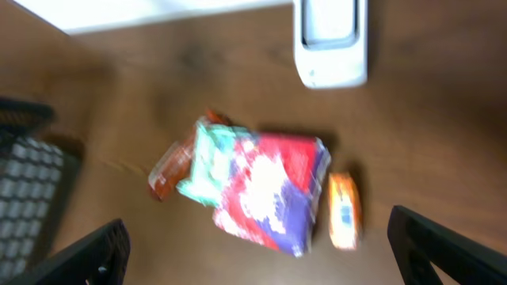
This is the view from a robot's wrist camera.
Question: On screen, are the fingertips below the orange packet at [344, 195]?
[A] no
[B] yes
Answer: [B]

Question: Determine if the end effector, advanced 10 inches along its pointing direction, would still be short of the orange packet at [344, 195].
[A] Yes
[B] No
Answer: [B]

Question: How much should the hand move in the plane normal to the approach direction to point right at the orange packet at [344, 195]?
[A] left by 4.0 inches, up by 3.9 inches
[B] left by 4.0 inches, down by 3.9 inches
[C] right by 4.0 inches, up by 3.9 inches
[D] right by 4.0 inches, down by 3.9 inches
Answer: [D]

